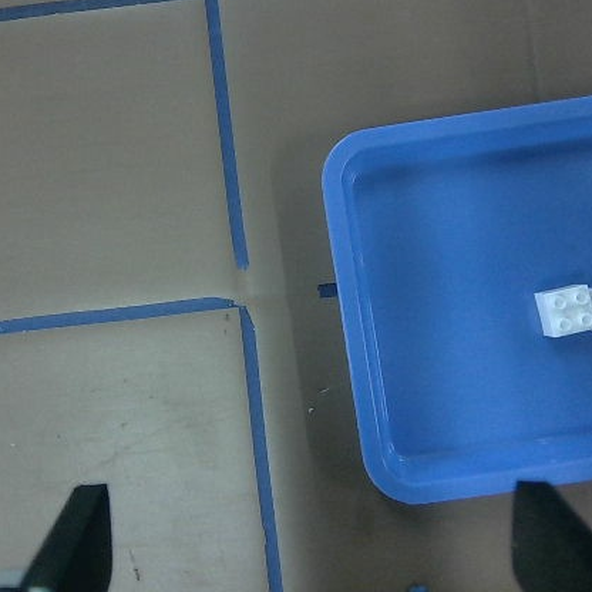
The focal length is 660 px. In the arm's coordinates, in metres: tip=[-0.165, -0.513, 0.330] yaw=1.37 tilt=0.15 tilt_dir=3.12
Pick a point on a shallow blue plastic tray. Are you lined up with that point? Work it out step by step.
Shallow blue plastic tray: at (461, 215)
Going straight down, the gripper lands at: (293, 346)
Offset right in the picture ≈ 0.127 m
Offset up in the picture ≈ 0.096 m
Picture right, in the arm's axes = (cos(yaw), sin(yaw)) = (cos(1.37), sin(1.37)) = (0.199, 0.980)
Picture up, in the arm's axes = (-sin(yaw), cos(yaw)) = (-0.980, 0.199)
Move = offset right × picture right + offset up × picture up = 0.127 × (0.199, 0.980) + 0.096 × (-0.980, 0.199) = (-0.069, 0.144) m
Goal = tip + move = (-0.165, -0.513) + (-0.069, 0.144) = (-0.234, -0.369) m
Distance to move = √((-0.069)² + 0.144²) = 0.160 m
Lined up (within 0.02 m)? 0.160 ≥ 0.02, so no
